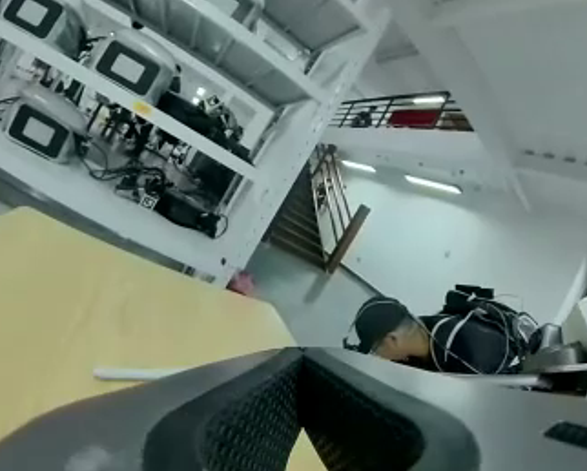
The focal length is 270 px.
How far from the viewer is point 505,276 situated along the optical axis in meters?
3.53

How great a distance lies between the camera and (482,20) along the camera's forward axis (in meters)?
1.50

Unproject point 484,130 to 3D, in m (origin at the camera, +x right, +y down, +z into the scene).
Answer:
(1.986, -1.066, 2.405)

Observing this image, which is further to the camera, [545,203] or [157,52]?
[545,203]

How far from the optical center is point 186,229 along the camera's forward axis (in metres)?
1.30

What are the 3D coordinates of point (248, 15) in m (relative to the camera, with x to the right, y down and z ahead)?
(-0.186, -0.887, 0.917)

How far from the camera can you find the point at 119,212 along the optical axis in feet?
3.25

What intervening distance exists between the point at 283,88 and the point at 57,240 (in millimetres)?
1147

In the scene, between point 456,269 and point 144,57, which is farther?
point 456,269

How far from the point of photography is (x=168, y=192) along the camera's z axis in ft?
4.10

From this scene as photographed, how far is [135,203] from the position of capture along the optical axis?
115.2 cm

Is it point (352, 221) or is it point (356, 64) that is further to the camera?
point (352, 221)

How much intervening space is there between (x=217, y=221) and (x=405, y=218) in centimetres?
466.8

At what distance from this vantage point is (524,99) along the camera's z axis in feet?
6.35

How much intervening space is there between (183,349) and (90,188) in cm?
97.7

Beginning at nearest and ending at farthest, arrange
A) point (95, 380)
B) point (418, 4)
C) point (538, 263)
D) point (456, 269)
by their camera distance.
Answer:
point (95, 380) < point (418, 4) < point (538, 263) < point (456, 269)

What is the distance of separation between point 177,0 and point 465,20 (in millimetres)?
1868

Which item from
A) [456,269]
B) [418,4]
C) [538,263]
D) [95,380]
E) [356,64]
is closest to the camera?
[95,380]

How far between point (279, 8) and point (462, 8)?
1.31m

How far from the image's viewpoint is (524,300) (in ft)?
10.55

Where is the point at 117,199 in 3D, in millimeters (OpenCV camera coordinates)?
(-754, -143, 1064)

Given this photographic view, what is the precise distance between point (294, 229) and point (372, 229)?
203.6 centimetres

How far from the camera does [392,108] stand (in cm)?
521.1
